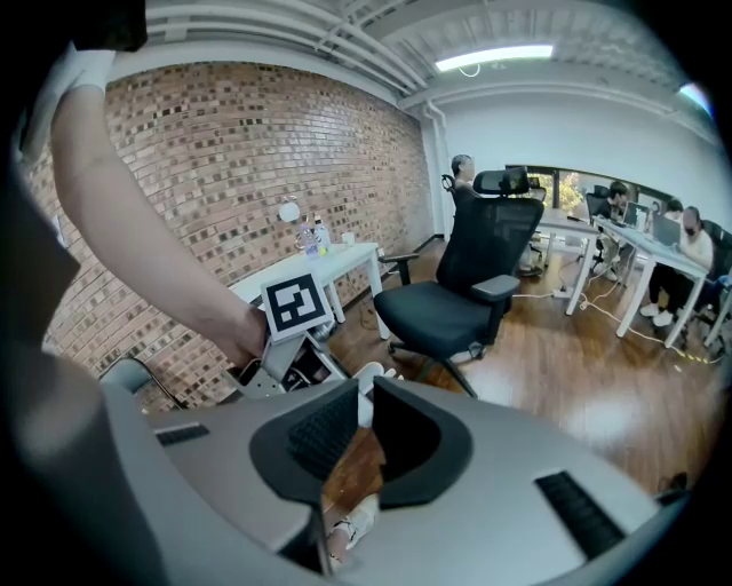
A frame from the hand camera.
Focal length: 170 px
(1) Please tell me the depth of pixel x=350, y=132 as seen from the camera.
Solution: About 4.5ft
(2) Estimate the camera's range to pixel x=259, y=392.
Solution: About 0.5ft
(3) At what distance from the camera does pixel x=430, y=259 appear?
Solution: About 8.0ft
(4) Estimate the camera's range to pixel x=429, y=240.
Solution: About 10.2ft
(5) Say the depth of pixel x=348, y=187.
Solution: About 4.9ft
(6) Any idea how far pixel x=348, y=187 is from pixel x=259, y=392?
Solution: About 5.7ft
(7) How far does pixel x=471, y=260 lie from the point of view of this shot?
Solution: About 2.7ft
